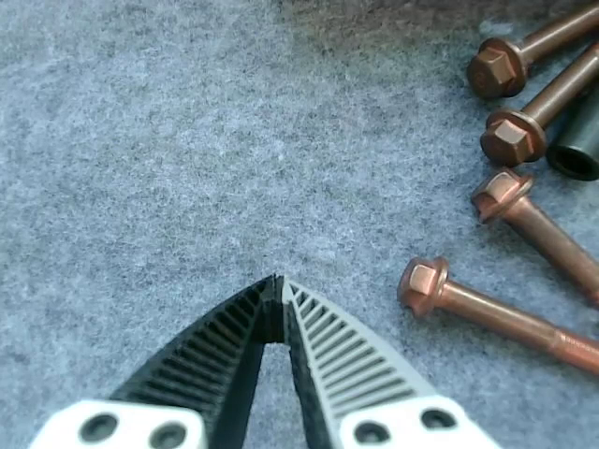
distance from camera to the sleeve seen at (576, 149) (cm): 12.7
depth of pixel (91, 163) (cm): 15.7
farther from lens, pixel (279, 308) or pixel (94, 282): pixel (94, 282)
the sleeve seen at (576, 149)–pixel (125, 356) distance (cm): 16.0
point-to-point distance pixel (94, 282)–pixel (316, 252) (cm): 8.1
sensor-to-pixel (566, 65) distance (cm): 14.7
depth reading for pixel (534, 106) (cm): 13.5
